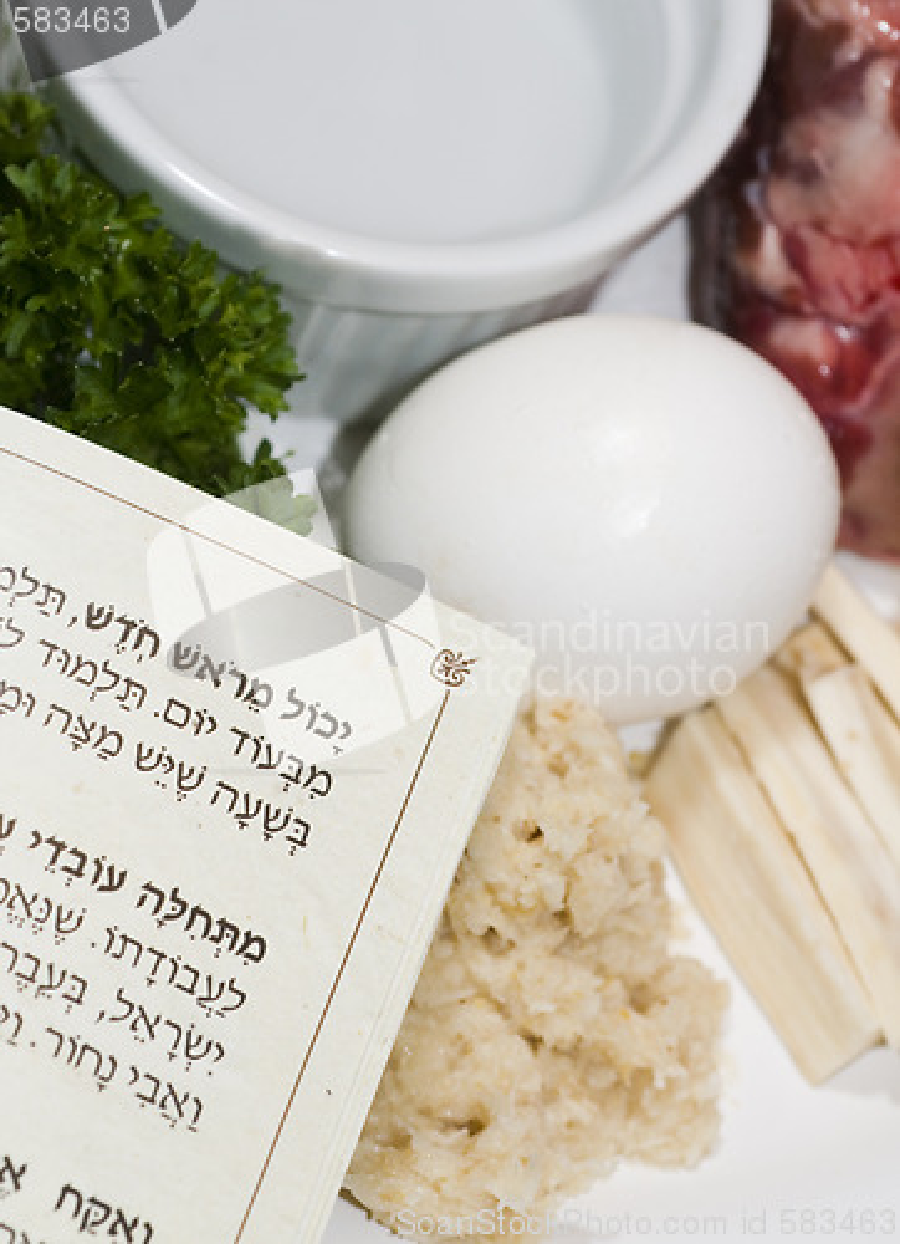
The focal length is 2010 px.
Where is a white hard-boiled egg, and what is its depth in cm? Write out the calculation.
Location: (607, 506)
Opposite edges: (364, 456), (831, 551)
Span in pixels = sqrt((831 - 364)^2 + (551 - 456)^2) = 477 px
Real span: about 5.5 cm
Depth = focal length * real span / span in pixels = 2010 * 5.5 / 477 = 23.2 cm
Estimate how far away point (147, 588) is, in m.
0.196
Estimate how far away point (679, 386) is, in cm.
23.3
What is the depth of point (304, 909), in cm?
19.0
